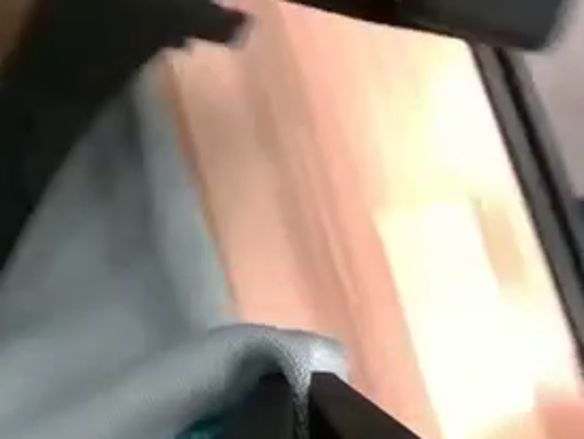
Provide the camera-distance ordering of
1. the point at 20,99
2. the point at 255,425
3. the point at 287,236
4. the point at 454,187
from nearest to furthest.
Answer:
the point at 255,425
the point at 20,99
the point at 287,236
the point at 454,187

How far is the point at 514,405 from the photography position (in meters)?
0.188

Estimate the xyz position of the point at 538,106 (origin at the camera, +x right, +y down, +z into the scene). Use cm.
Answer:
(7.8, -3.6, 23.2)

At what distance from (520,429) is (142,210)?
4.54 inches

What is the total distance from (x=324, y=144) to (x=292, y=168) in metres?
0.013

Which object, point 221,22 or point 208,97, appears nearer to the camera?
point 221,22

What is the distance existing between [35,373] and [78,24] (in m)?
0.069

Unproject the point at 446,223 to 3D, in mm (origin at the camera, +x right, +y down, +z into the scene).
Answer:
(42, 2, 197)

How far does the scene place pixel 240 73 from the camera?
0.181 metres

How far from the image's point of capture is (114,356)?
14.3 centimetres

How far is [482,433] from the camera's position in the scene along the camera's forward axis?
18.0 cm

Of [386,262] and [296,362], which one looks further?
[386,262]

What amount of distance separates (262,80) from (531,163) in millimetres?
92

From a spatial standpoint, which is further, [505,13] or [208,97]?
[208,97]

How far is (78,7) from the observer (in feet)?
0.343

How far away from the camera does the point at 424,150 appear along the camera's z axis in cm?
20.2

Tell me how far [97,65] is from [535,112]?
0.527 ft

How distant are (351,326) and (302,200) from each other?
34mm

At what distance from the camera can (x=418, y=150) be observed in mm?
201

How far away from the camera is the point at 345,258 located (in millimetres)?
177

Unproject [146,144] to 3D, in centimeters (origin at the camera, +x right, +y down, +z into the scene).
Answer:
(-3.4, -1.7, 16.2)

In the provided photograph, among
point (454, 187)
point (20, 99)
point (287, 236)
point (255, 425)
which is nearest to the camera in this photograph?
point (255, 425)

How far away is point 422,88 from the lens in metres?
0.210
